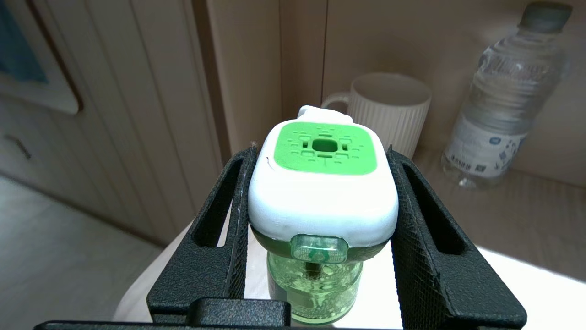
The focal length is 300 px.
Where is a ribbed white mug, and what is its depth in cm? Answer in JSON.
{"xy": [389, 110], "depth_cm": 31.7}
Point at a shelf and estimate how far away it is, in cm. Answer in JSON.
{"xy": [527, 206], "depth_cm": 33.6}
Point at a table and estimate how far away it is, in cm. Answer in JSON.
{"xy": [527, 293], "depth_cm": 25.6}
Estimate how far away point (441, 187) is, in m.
0.36
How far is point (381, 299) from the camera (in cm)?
25.2
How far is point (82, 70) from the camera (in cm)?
70.7
